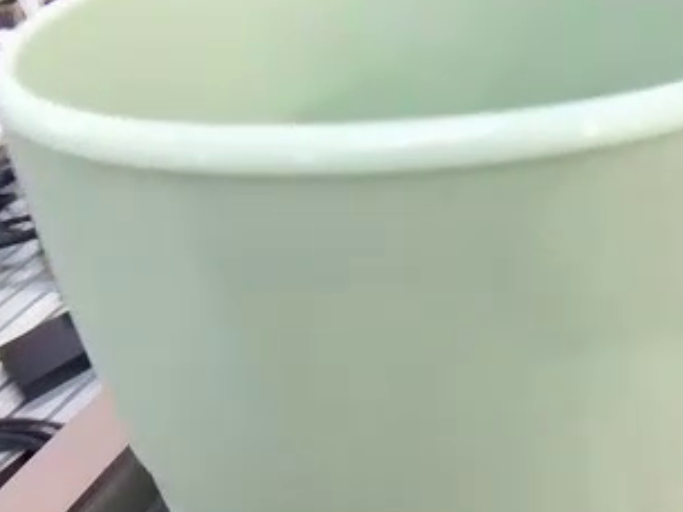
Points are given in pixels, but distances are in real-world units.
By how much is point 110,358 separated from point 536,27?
0.242 ft

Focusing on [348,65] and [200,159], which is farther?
[348,65]

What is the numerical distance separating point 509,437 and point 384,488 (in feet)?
0.037

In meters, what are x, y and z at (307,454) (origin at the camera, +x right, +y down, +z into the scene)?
(-0.003, 0.016, 0.063)

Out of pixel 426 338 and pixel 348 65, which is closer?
pixel 426 338

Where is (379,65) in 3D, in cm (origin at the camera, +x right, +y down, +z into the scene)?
(0.5, -2.8, 11.7)

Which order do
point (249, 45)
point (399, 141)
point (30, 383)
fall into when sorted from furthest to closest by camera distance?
point (30, 383)
point (249, 45)
point (399, 141)

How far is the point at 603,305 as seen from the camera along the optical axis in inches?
2.13

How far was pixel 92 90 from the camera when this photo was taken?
89mm

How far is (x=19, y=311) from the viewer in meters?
0.629

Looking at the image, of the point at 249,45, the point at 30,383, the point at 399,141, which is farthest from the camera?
the point at 30,383

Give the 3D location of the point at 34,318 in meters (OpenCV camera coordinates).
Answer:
(-0.245, 0.050, 0.616)

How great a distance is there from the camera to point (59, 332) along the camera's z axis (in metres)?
0.567

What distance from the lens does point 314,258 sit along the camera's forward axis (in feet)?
0.167

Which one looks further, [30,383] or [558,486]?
[30,383]

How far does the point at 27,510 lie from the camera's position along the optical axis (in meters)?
0.244

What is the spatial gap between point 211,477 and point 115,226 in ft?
0.088

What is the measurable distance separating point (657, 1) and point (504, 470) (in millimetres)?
63

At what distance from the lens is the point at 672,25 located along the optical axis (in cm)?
9.1

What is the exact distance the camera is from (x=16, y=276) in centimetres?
68.0

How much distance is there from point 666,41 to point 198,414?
2.79 inches

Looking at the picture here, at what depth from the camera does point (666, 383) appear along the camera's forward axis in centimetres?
6.3
